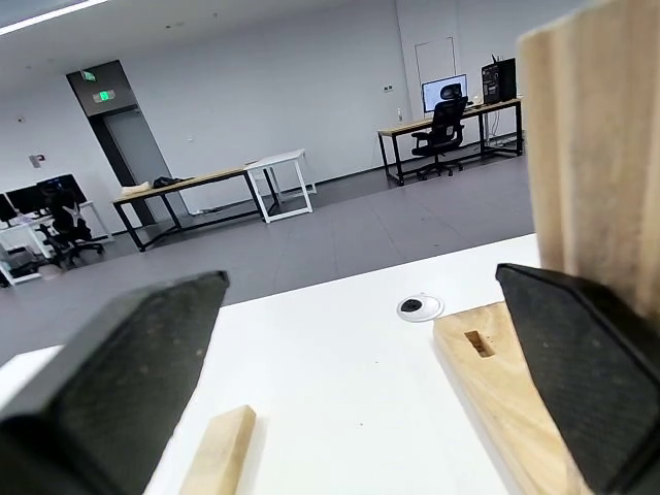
(1) Give the 3D distance separating point <381, 453> and point <530, 338>.
Solution: about 211 millimeters
(2) Give the 3D distance separating point <173, 283> and point <410, 304>.
Solution: about 374 millimeters
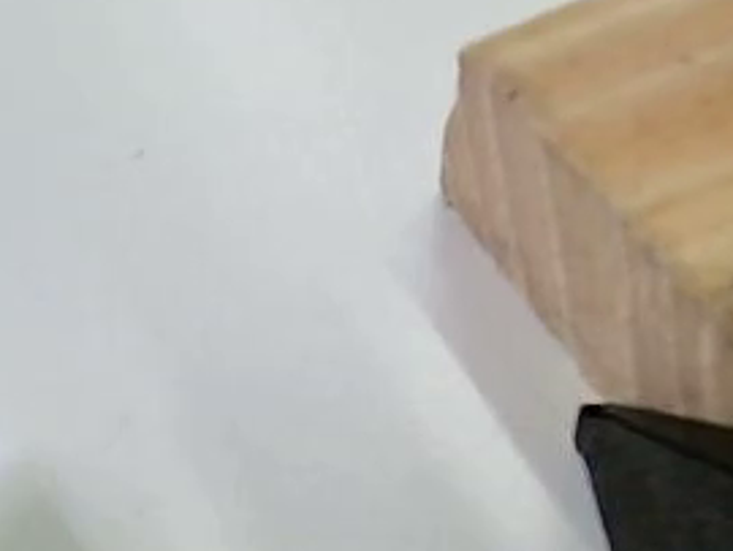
(3) Give the 3D distance separating point <715, 454> and point <215, 451>.
Solution: about 59 millimeters
(4) Give the 3D distance separating point <525, 329> and point <128, 489>.
Solution: about 60 millimeters
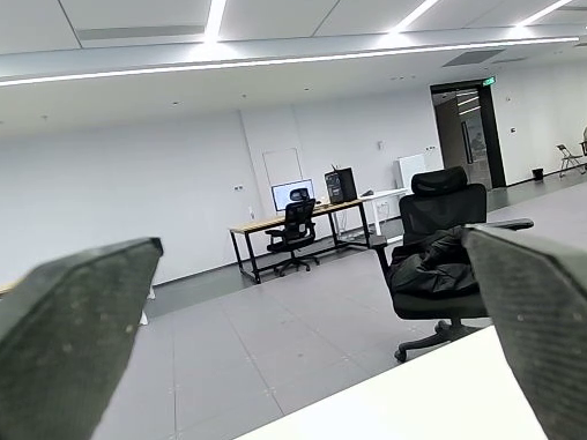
(5) Give the 3D distance separating point <370, 388> and point <482, 338>.
Solution: about 204 millimeters
(6) Give the 3D distance separating point <489, 286> and point <104, 288>.
Solution: about 85 millimeters
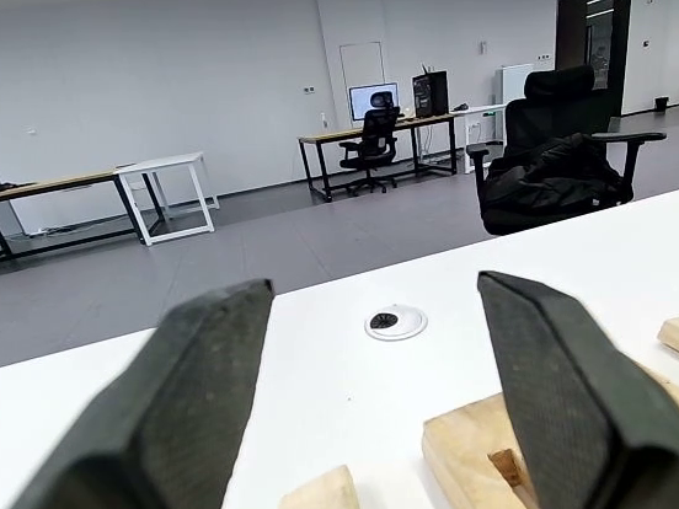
(7) Give the 3D distance separating point <594, 493> and point <416, 300>.
Solution: about 366 millimeters
(8) Give the 3D distance separating point <432, 487> and point <516, 298>.
Solution: about 179 millimeters
